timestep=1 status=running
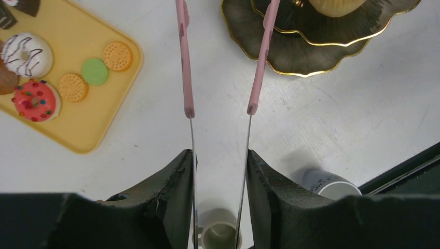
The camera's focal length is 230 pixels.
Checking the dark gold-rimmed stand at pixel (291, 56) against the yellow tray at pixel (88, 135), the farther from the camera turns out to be the yellow tray.
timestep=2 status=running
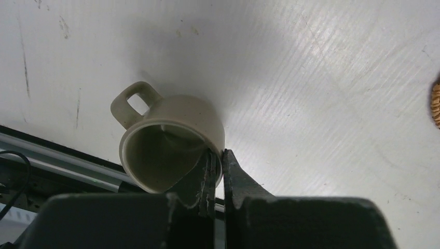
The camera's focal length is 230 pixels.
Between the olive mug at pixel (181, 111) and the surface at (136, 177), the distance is five centimetres.
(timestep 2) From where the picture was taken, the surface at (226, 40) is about fifteen centimetres away.
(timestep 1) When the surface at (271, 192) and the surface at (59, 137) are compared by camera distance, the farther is the surface at (59, 137).
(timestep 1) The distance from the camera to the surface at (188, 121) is thirty-nine centimetres.
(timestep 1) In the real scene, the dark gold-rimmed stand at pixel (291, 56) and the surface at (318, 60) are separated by four centimetres, point to point.
